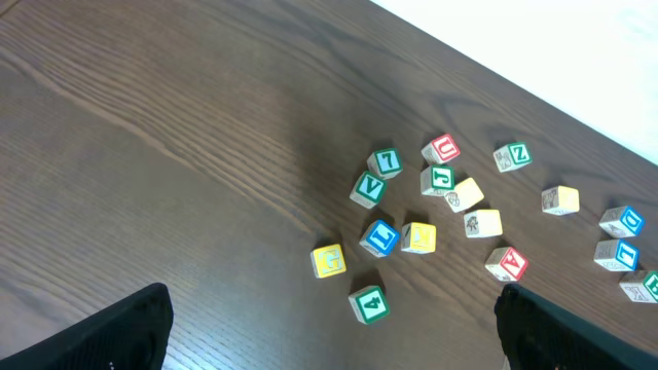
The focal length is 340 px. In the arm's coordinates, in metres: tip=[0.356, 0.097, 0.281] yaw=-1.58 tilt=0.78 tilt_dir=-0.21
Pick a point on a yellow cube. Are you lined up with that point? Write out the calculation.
Yellow cube: pixel (418, 242)
Where the gripper would land if it went straight down: (278, 293)
Offset right in the image ~ 0.152 m
Offset up in the image ~ 0.056 m
Image right, in the arm's axes = (cos(yaw), sin(yaw)) = (cos(-1.58), sin(-1.58)) = (-0.009, -1.000)
Image up, in the arm's axes = (-sin(yaw), cos(yaw)) = (1.000, -0.009)
Move = offset right * image right + offset up * image up = 0.152 * (-0.009, -1.000) + 0.056 * (1.000, -0.009) = (0.055, -0.153) m
Goal = tip + move = (0.356, 0.097) + (0.055, -0.153) = (0.411, -0.056) m
Length of the move = sqrt(0.055**2 + (-0.153)**2) = 0.163 m
Lined up (within 0.02 m)? 0.163 >= 0.02, so no
